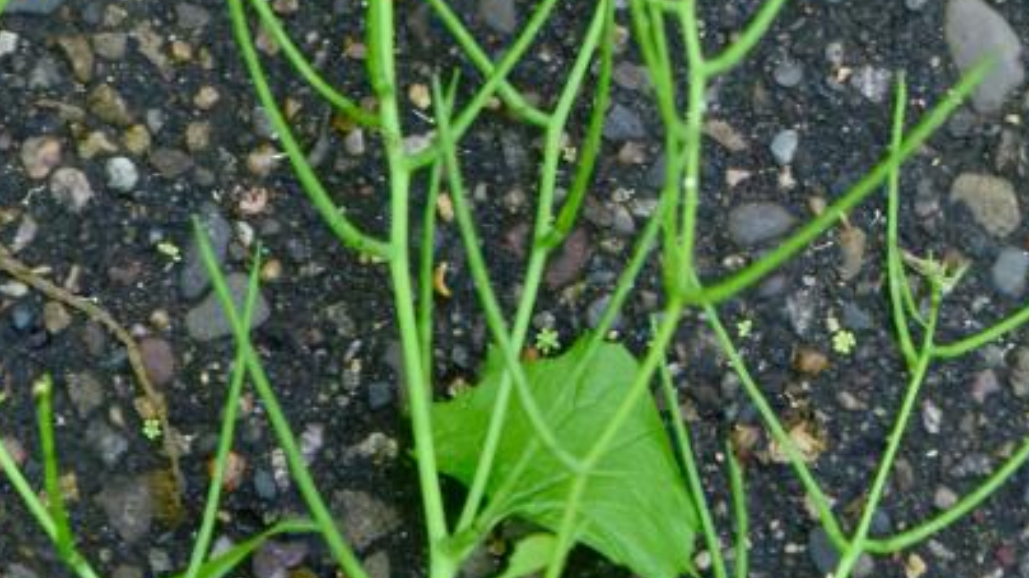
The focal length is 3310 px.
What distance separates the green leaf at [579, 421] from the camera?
50cm
